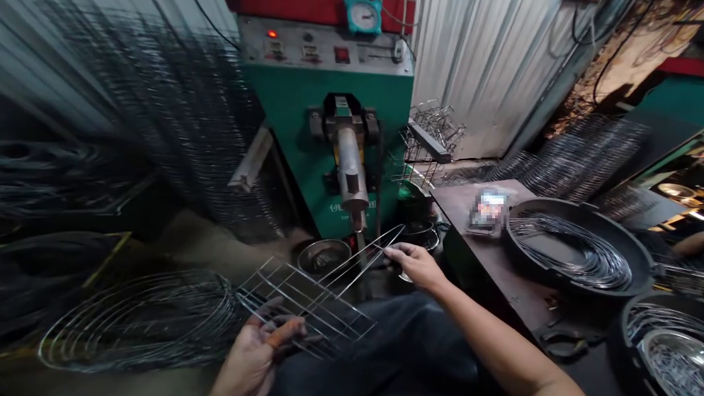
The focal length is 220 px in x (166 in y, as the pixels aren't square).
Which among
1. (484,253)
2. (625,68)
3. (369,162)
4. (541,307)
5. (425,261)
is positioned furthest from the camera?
(625,68)

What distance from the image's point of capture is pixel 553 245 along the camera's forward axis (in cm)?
56.3

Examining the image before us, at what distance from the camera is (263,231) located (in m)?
1.247

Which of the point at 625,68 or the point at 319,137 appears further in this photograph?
the point at 625,68

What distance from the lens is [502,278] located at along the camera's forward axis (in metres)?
0.520

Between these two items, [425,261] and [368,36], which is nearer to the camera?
[425,261]

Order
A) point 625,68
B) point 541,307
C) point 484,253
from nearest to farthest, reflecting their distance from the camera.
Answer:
point 541,307 → point 484,253 → point 625,68

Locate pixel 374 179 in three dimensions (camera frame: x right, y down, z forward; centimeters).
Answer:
(7.6, -8.3, 77.1)

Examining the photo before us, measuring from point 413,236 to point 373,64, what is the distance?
2.945 ft

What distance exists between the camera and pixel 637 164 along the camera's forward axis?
86.9 cm

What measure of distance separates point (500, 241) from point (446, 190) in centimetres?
30.7

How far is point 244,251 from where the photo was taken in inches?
52.64

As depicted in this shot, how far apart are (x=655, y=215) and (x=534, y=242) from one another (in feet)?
4.216

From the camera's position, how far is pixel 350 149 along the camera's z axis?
0.456 metres

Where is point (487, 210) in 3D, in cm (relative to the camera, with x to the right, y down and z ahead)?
(41.6, 5.3, 62.0)

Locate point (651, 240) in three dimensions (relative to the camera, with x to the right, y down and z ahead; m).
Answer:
(1.539, 0.310, 0.802)

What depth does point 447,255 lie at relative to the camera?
988mm

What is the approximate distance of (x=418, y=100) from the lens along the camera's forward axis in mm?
1147

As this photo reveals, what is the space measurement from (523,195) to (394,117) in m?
0.656

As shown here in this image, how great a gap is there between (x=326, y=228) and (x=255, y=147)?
58.3 centimetres

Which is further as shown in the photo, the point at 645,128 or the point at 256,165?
the point at 645,128

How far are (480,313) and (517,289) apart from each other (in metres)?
0.336

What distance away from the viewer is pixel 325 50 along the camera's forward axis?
498 millimetres
